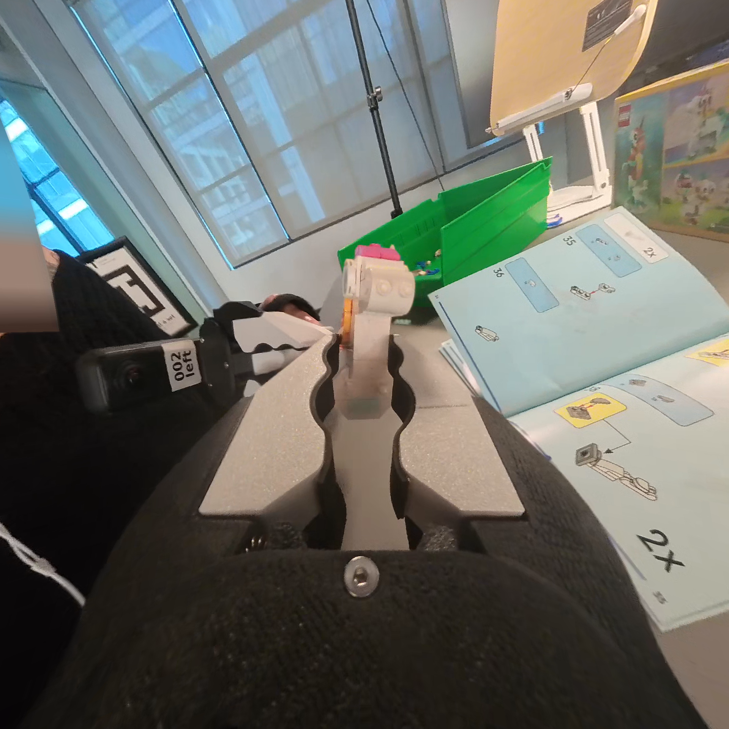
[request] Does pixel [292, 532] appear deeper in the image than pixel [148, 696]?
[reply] Yes
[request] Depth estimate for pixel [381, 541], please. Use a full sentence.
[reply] Pixel [381, 541] has a depth from the camera of 183 mm.
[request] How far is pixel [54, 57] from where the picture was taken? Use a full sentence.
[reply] Pixel [54, 57] appears at a camera distance of 2205 mm.
